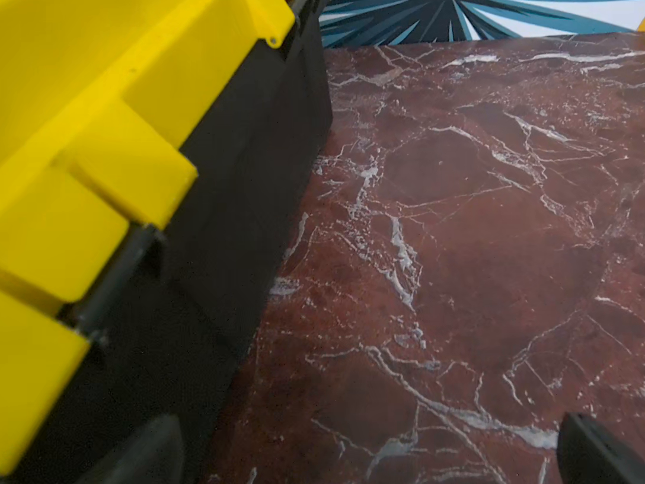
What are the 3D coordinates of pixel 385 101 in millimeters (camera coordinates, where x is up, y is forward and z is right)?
(122, 355, 60)

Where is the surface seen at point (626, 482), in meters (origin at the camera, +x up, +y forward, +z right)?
(-0.040, 0.069, 0.054)

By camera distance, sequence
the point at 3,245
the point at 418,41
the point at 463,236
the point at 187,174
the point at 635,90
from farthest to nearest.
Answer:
the point at 418,41
the point at 635,90
the point at 463,236
the point at 187,174
the point at 3,245

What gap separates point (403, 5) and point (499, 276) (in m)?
0.30

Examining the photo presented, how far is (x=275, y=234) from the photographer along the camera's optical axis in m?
0.25

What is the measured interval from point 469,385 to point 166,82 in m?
0.18

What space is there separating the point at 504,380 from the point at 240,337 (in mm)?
135

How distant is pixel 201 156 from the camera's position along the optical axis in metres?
0.14

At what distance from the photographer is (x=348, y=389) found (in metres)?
0.21

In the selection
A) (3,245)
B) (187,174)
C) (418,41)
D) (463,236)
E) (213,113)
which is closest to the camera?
(3,245)

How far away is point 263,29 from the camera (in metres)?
0.17

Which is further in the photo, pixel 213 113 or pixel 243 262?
pixel 243 262

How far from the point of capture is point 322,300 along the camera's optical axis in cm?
24.5

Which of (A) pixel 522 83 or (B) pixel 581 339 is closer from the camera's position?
(B) pixel 581 339

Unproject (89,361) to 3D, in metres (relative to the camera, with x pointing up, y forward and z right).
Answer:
(-0.026, 0.105, -0.055)

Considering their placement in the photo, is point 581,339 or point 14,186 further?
point 581,339

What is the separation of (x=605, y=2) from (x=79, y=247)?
1.532 ft

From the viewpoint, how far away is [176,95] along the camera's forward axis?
0.421ft

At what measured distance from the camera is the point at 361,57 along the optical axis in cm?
41.1

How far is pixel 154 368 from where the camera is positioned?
147mm

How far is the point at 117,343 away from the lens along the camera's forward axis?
0.11 m

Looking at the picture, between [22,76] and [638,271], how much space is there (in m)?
0.28

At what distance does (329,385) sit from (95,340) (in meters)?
0.14
